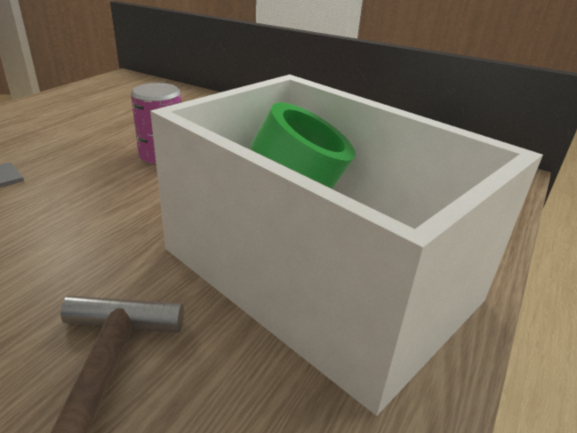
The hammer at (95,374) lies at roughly 14.2 in from the camera.
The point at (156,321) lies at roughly 16.5 in from the camera.
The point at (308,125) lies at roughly 20.9 in from the camera.
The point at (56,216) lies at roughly 23.1 in from the camera.
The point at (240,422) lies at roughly 14.3 in from the camera.
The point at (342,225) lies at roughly 12.8 in from the camera.
